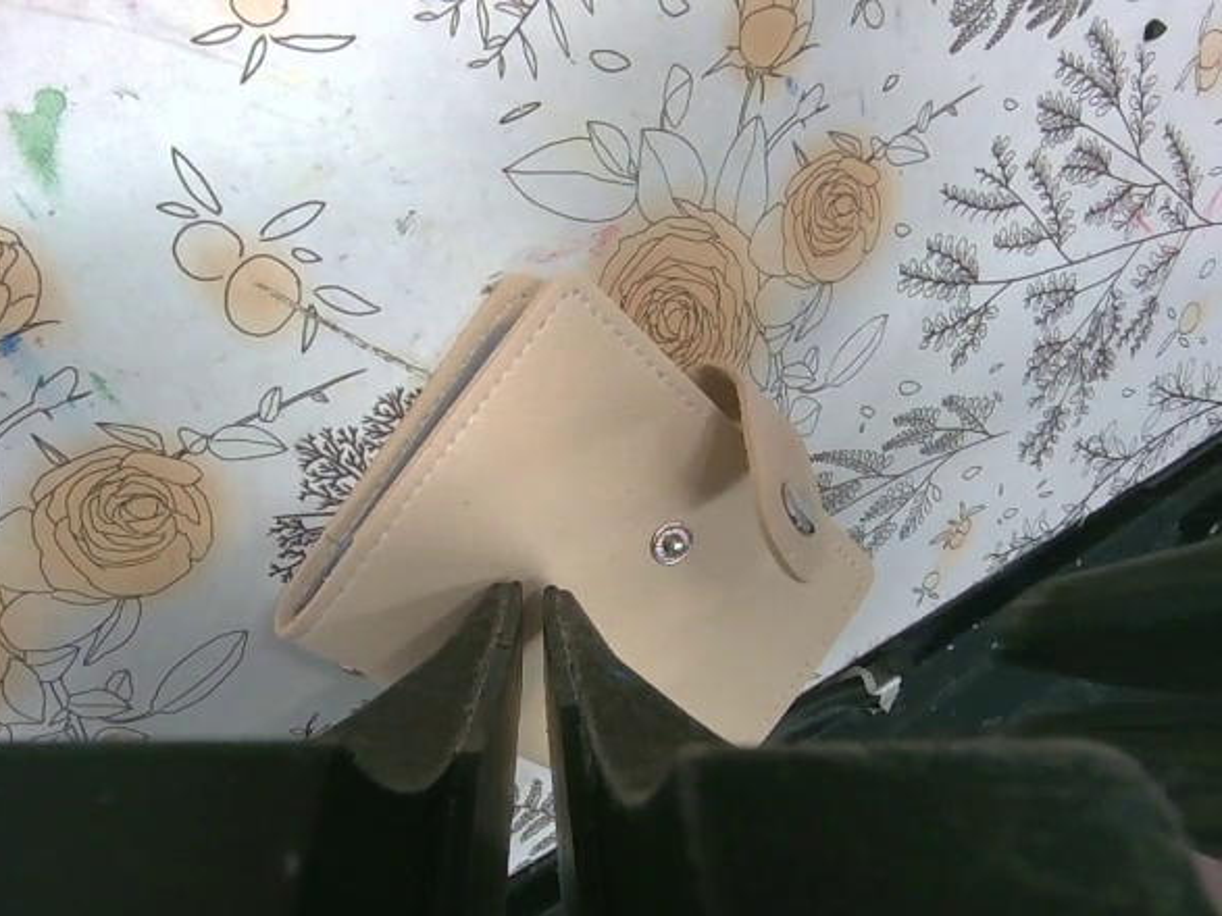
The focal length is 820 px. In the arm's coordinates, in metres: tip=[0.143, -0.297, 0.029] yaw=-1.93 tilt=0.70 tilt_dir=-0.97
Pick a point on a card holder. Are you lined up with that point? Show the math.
Card holder: at (558, 456)
Going straight down, the gripper lands at: (526, 602)
Error right in the image ≈ 0.006 m
Error up in the image ≈ 0.028 m
Image right, in the arm's axes = (cos(yaw), sin(yaw)) = (cos(-1.93), sin(-1.93)) = (-0.352, -0.936)
Image up, in the arm's axes = (-sin(yaw), cos(yaw)) = (0.936, -0.352)
Move = error right × image right + error up × image up = 0.006 × (-0.352, -0.936) + 0.028 × (0.936, -0.352) = (0.024, -0.015) m
New position = tip + move = (0.143, -0.297) + (0.024, -0.015) = (0.167, -0.312) m
Length of the move = √(0.024² + (-0.015)²) = 0.028 m
Lined up (within 0.02 m)? 0.028 ≥ 0.02, so no
